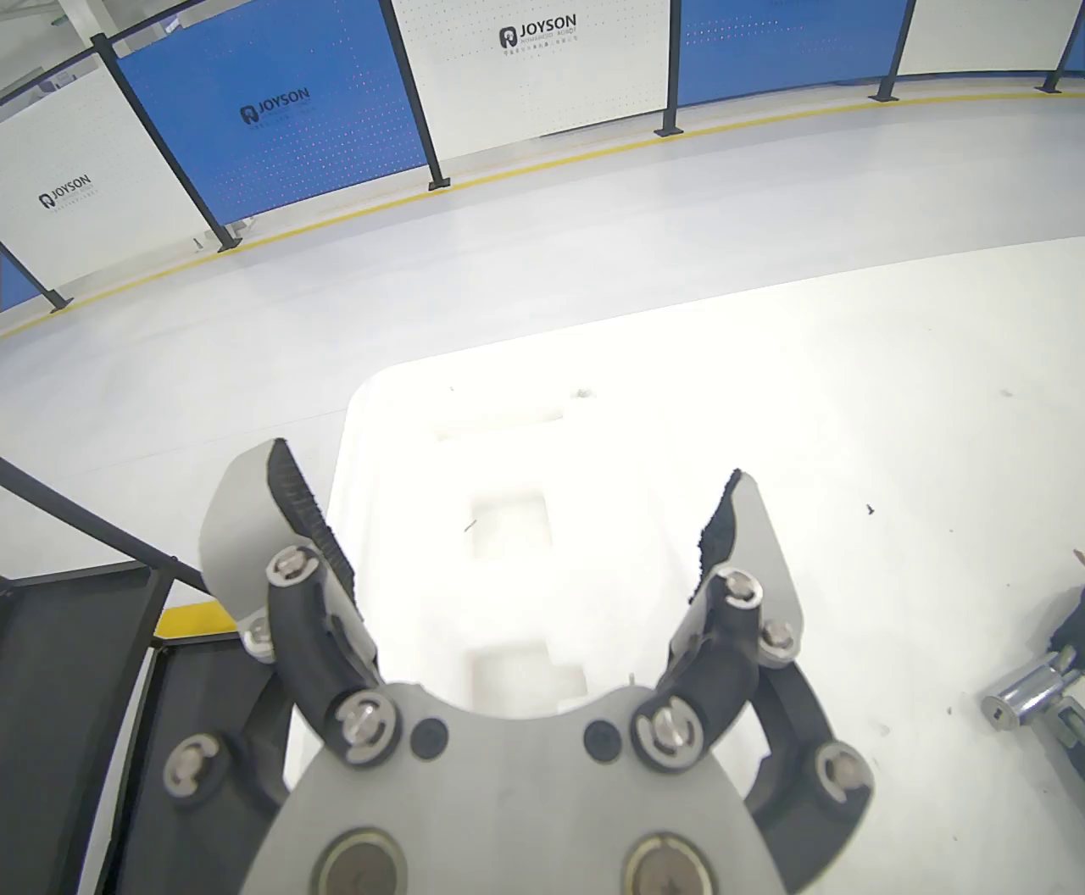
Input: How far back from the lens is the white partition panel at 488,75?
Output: 197.3 centimeters
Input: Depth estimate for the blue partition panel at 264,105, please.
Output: 193.4 centimeters
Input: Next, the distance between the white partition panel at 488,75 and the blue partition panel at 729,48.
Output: 129.4 centimeters
